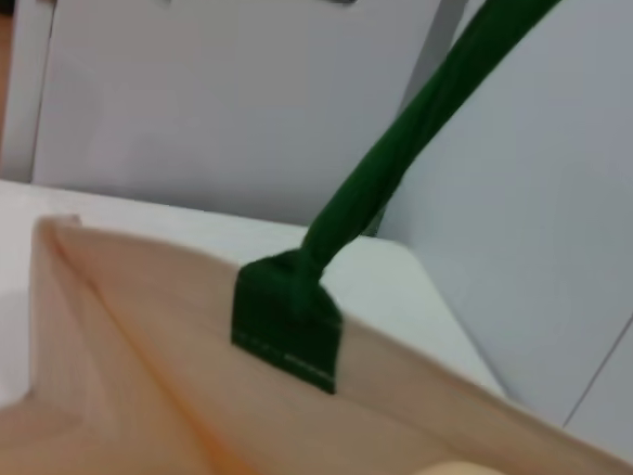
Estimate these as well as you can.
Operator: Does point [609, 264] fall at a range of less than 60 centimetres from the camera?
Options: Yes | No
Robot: Yes
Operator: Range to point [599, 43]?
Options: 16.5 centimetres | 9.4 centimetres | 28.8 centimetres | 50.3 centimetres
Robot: 50.3 centimetres
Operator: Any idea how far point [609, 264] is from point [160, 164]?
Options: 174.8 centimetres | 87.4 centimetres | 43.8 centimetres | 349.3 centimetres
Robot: 43.8 centimetres
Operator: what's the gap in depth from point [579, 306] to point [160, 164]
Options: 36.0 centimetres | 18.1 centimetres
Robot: 18.1 centimetres
